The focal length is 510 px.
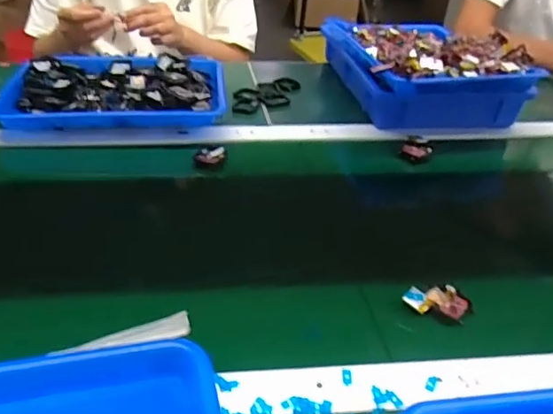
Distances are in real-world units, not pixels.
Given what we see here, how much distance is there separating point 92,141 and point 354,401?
1.683ft

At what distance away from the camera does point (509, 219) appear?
1343 millimetres

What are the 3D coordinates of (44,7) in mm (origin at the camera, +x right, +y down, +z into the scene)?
(-464, -399, 1000)

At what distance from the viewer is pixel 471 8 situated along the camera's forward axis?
1.077 metres

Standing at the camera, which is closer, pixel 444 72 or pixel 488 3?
pixel 444 72

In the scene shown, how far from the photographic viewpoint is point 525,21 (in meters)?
1.117

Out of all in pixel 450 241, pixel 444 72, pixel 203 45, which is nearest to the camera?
pixel 444 72

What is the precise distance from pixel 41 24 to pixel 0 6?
1.496 m

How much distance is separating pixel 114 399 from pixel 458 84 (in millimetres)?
594

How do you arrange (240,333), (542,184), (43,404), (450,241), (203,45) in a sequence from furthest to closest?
(450,241) → (542,184) → (203,45) → (240,333) → (43,404)

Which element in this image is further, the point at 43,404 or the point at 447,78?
the point at 447,78

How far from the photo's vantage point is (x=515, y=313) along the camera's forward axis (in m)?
0.899

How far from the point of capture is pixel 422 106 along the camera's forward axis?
72.8cm

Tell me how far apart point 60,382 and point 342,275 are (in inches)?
48.47

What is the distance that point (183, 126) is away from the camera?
71.8 cm

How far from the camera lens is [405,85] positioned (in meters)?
0.704

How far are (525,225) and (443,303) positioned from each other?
965 mm

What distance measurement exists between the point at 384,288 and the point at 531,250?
3.307ft

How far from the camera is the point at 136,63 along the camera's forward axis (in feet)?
2.765

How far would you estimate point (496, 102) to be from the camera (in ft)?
2.499

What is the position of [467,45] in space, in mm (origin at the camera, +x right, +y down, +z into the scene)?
(283, -241, 797)

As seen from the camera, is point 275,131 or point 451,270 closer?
point 275,131

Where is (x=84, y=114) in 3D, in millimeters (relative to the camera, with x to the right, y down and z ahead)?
(-267, -128, 695)
